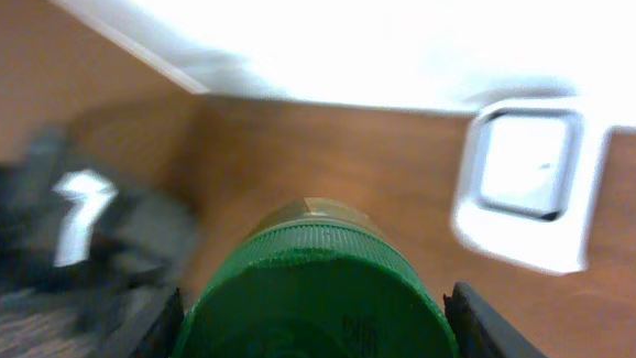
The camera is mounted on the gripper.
Based on this photo, what's the distance between the spot at pixel (518, 150) and the spot at pixel (171, 249) in centimeters? Return JSON. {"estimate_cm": 57}
distance camera the spot at pixel (298, 129)
Answer in centimeters. Return JSON. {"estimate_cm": 61}
Compared with the spot at pixel (383, 220), is the spot at pixel (164, 83) closer to the camera? Return JSON. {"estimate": false}
Between the spot at pixel (518, 150) and the spot at pixel (239, 199), which is at greater depth? Return JSON. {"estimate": "spot at pixel (239, 199)"}
From this vantage point, how far off is the spot at pixel (171, 249) in centimeters? Return JSON. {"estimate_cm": 63}
What's the length of the vector from the spot at pixel (239, 199) to the spot at pixel (164, 83) in centimeters? Return JSON. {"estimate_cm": 43}
